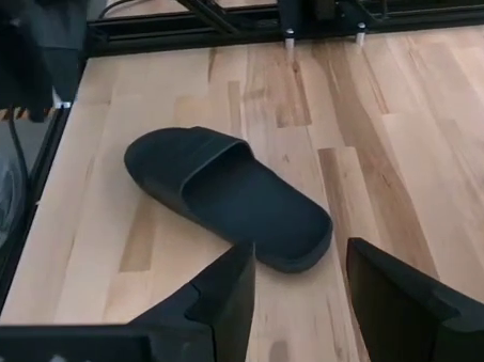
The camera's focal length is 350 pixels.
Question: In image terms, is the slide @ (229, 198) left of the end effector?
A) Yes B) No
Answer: A

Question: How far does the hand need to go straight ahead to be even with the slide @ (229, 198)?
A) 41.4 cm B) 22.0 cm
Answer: B

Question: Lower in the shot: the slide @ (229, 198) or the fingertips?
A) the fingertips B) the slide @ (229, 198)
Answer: A

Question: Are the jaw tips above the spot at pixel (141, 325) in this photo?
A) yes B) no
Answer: A

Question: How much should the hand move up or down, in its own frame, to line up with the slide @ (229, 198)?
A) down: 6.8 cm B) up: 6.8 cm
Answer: A

